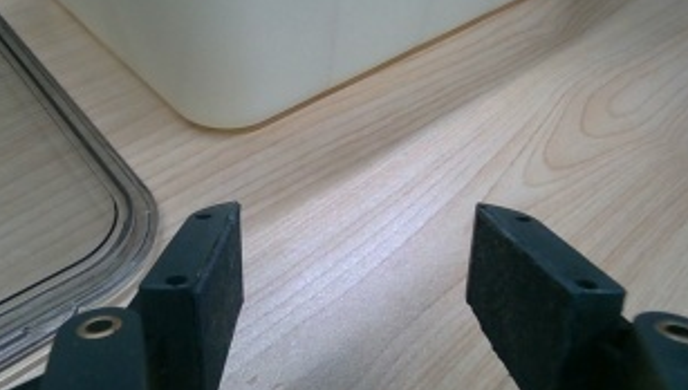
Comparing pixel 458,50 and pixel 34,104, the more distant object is pixel 458,50.
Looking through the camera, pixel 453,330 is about 13.8 cm away.
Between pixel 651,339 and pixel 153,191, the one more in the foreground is pixel 651,339.
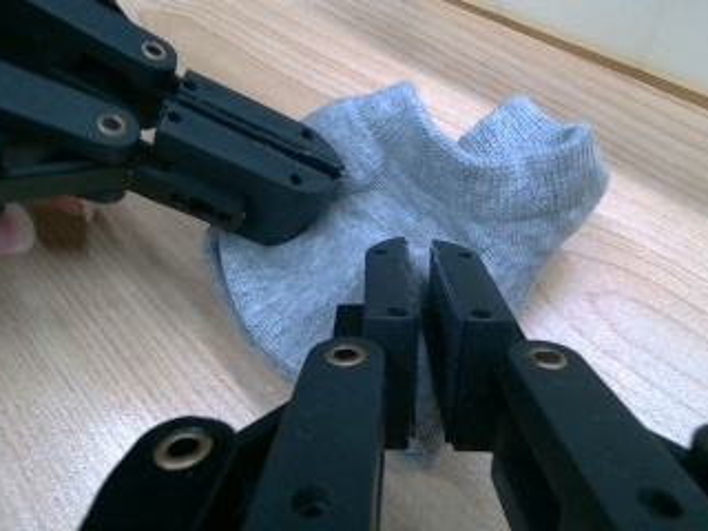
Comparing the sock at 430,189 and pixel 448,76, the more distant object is pixel 448,76.
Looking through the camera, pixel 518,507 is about 6.1 cm away.
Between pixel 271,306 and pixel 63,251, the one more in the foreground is pixel 271,306.
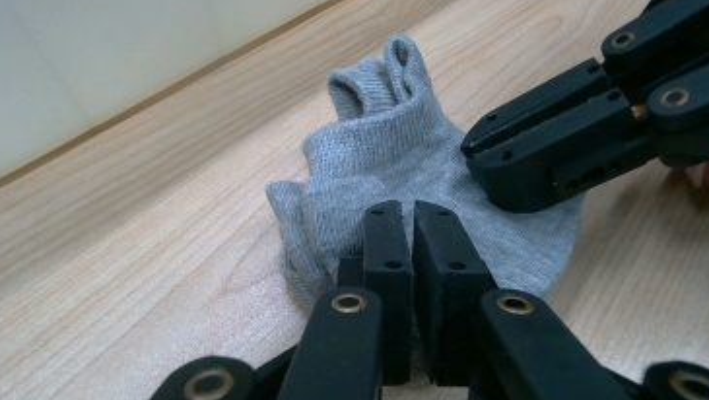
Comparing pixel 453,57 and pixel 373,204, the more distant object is pixel 453,57.
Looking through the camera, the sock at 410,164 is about 10.8 cm away.
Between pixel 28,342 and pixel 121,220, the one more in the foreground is pixel 28,342.
